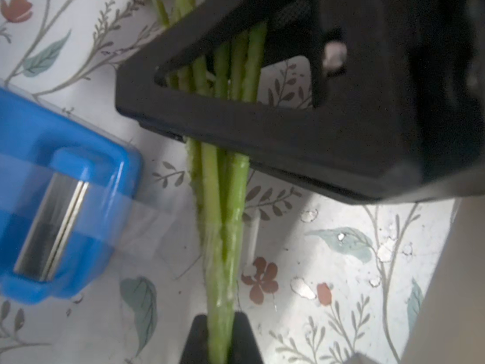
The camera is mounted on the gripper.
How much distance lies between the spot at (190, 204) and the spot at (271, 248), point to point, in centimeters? I get 3.8 cm.
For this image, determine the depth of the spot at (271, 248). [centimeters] About 12.7 cm.
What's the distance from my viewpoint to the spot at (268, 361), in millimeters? Looks like 129 mm.
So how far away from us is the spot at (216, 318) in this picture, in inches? I'd estimate 3.1 in.
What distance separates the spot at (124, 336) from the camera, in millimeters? I'd estimate 116 mm.
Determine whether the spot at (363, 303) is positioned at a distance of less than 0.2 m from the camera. yes
